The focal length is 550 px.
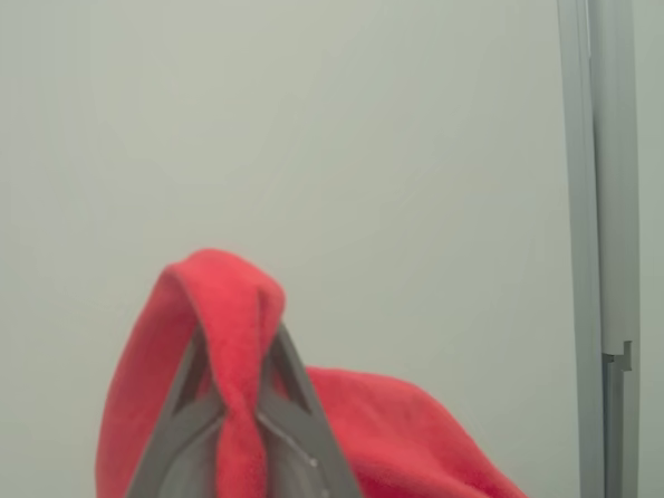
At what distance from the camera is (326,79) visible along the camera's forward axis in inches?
22.94

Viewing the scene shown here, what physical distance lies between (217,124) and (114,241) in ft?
0.55

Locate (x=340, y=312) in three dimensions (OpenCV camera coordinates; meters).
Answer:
(0.009, 0.070, 0.601)

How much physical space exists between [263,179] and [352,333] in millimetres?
192

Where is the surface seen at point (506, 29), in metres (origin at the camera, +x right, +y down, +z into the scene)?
(0.173, -0.221, 0.598)

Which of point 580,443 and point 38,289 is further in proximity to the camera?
point 580,443

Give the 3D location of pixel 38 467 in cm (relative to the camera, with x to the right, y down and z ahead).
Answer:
(-34.0, 25.5, 57.8)

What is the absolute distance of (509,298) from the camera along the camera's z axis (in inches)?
24.35

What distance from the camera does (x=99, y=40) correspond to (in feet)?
1.82

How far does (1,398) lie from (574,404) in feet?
2.12

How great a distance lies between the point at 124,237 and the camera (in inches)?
22.47

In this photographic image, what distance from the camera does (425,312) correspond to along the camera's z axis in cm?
61.0

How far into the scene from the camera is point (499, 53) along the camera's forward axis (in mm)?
599

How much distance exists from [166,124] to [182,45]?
8.2cm

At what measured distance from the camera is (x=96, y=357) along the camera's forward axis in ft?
1.89

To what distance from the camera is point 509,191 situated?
610 millimetres

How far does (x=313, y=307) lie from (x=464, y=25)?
328mm

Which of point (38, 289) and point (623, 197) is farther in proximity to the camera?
point (623, 197)

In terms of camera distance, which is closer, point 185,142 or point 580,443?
point 185,142

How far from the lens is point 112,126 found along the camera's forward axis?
56.2 centimetres

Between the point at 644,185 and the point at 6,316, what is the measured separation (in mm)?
706
